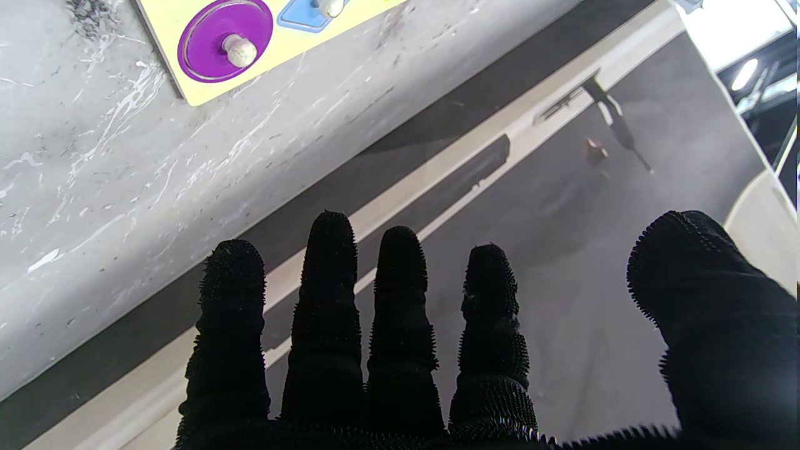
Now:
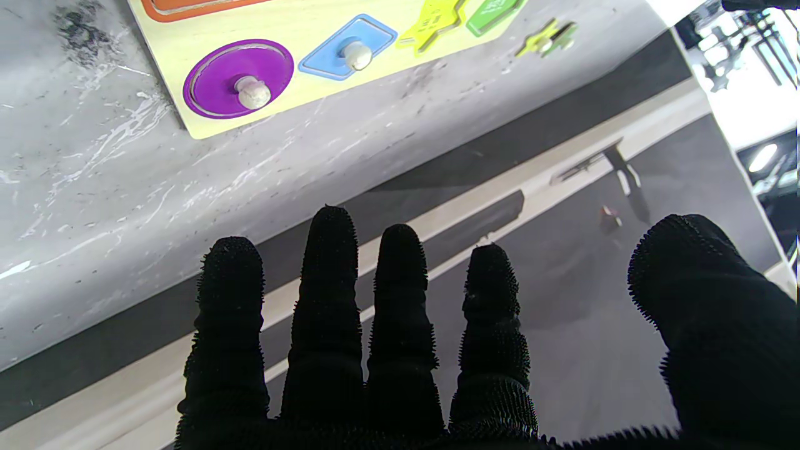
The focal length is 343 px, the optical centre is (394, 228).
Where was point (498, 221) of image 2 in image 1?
[487, 168]
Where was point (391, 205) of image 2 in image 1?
[382, 167]
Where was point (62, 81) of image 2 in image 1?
[71, 55]
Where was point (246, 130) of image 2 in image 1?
[236, 95]
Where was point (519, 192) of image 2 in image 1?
[504, 137]
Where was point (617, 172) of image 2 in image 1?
[598, 104]
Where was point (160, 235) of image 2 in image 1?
[170, 216]
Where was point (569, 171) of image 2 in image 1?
[551, 109]
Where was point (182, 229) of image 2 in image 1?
[189, 207]
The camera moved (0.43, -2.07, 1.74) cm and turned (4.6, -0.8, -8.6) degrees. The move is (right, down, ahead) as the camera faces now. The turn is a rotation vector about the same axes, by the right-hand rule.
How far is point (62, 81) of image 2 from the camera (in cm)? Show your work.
In image 1: (71, 55)
Lens distortion: too large to triangulate
Depth ~ 10.9 cm
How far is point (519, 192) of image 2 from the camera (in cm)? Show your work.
In image 1: (504, 137)
Lens distortion: small
Corrected for the turn = (504, 137) rotated by (-4.6, 0.8, 8.6) degrees = (518, 183)
Parallax in y = 183 - 192 = -9 px, too small to triangulate
Depth ~ 63.9 cm
